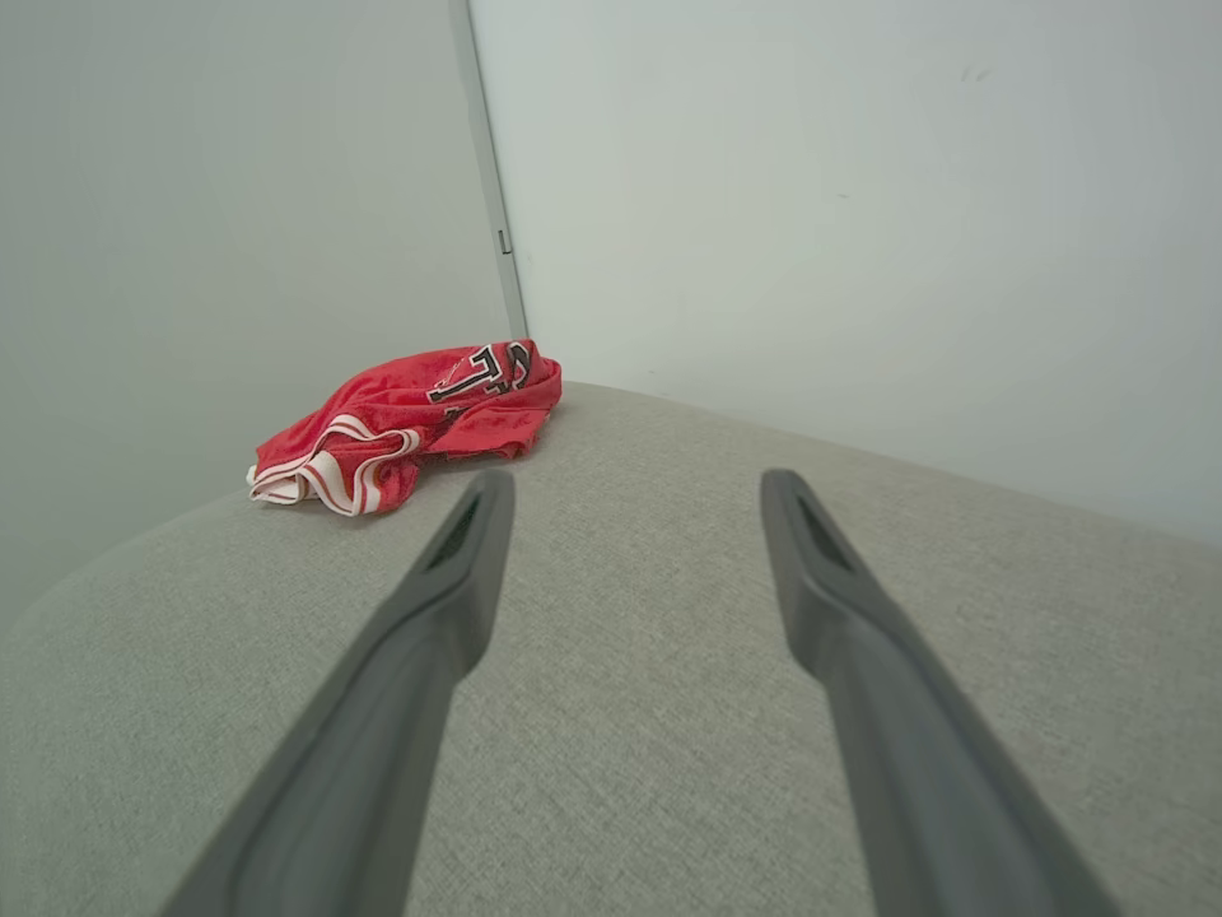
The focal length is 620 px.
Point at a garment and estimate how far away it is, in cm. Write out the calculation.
Pixel: (453, 403)
Edges: (251, 495), (557, 363)
Apparent size = √((557 - 251)² + (495 - 363)²) = 333 px
True size ≈ 25.5 cm
Depth = focal length · true size / apparent size = 620 · 25.5 / 333 = 47.5 cm
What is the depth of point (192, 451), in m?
0.732
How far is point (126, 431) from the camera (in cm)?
68.1
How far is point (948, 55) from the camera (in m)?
0.478
